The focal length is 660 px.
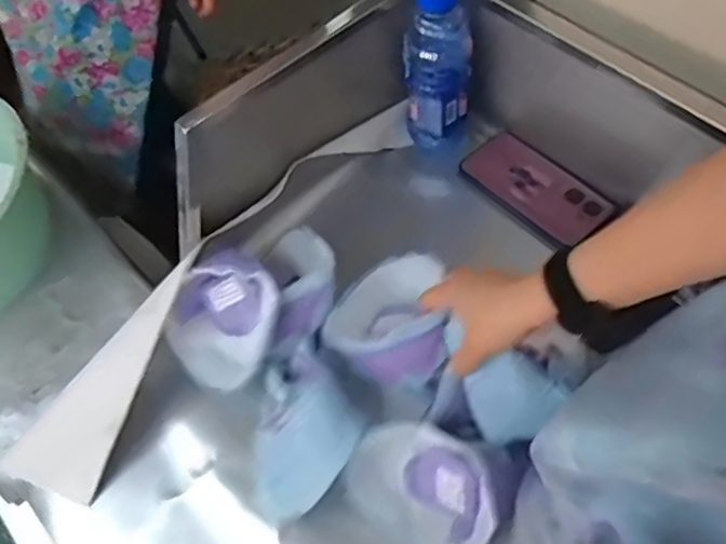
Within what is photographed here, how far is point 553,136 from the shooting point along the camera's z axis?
2.327ft

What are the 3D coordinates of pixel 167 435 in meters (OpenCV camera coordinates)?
(-0.189, 0.158, 0.643)

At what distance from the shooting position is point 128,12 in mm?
890

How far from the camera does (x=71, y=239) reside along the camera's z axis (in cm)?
81.2

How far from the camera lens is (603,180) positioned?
703mm

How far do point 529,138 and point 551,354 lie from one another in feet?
0.984

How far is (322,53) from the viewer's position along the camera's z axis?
0.774 metres

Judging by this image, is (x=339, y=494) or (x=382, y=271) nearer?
(x=339, y=494)

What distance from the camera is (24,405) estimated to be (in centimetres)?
69.6

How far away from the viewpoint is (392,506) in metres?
0.565

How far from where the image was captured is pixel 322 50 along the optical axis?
0.773 metres

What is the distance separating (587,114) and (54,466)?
0.609m

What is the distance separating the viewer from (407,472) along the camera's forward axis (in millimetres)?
564

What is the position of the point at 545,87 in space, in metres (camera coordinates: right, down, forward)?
(0.180, -0.182, 0.657)

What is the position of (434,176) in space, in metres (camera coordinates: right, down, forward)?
(0.085, -0.113, 0.785)

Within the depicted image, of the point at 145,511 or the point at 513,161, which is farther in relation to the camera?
the point at 513,161

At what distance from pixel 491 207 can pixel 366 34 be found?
9.53 inches

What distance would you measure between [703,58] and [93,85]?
0.751 m

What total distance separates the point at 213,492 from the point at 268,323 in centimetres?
16.9

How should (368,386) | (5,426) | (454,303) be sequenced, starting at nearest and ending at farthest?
(454,303) → (368,386) → (5,426)

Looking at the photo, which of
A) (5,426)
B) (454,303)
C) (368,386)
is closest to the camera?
(454,303)

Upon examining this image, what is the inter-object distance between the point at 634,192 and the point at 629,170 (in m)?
0.030

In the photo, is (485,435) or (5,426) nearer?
(485,435)
